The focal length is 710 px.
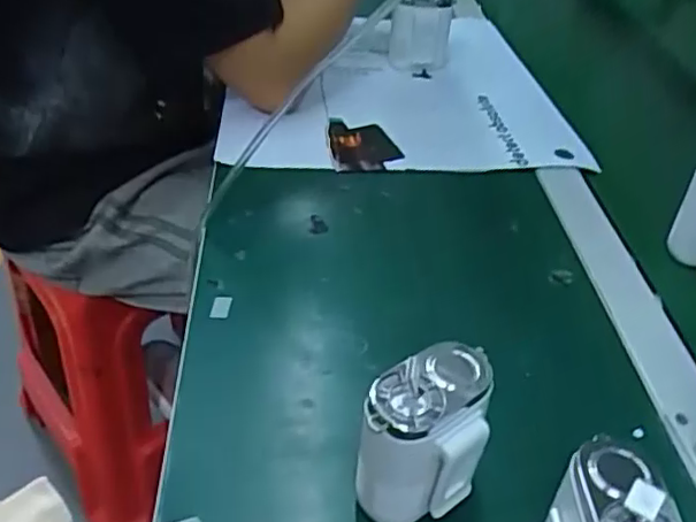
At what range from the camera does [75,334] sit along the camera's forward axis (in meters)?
1.009

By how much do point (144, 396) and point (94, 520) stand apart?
0.899ft

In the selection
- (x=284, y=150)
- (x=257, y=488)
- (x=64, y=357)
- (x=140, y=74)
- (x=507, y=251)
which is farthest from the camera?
(x=64, y=357)

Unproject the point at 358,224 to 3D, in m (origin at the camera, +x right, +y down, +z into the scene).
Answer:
(0.009, -0.031, 0.597)

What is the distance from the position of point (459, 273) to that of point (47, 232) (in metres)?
0.487

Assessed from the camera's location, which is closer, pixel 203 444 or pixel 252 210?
pixel 203 444

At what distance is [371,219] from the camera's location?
60.4 centimetres

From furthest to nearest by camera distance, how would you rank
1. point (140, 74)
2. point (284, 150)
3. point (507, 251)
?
point (140, 74) > point (284, 150) > point (507, 251)

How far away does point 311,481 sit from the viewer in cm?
38.2

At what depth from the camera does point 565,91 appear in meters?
1.404

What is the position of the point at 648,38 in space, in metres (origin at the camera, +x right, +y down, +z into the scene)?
(0.628, -0.465, 1.470)

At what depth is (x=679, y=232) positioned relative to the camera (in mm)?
543

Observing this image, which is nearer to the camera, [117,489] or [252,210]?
[252,210]

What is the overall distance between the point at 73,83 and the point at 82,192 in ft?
0.386

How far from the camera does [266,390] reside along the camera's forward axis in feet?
1.429

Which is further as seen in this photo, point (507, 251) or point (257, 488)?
point (507, 251)

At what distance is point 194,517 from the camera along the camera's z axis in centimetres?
36.0

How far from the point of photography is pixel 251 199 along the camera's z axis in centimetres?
60.1

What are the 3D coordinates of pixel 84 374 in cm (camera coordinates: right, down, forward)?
(-38.4, 16.5, 103.2)

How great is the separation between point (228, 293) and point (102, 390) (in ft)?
2.057

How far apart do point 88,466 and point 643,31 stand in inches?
53.02

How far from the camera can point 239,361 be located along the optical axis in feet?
1.490

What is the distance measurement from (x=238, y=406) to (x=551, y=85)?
1.146 metres
